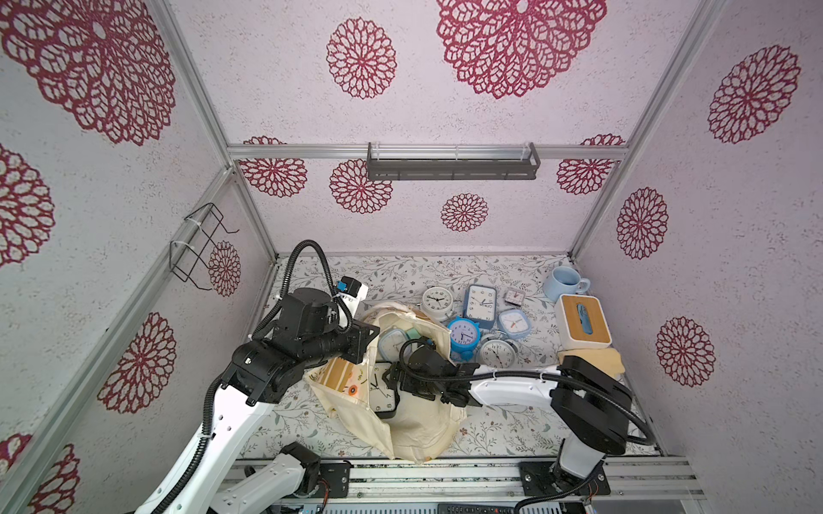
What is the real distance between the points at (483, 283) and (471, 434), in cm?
51.6
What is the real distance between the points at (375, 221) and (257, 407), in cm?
85.2
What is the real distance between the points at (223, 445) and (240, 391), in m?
0.064
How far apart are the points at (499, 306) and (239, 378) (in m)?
0.847
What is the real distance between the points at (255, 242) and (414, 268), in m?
0.594
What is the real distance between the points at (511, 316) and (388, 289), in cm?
42.5
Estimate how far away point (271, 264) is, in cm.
126.7
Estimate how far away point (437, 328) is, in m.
0.692
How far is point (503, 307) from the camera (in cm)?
108.3
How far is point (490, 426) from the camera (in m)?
0.838
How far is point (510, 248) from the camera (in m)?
1.278
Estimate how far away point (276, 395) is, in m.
0.436
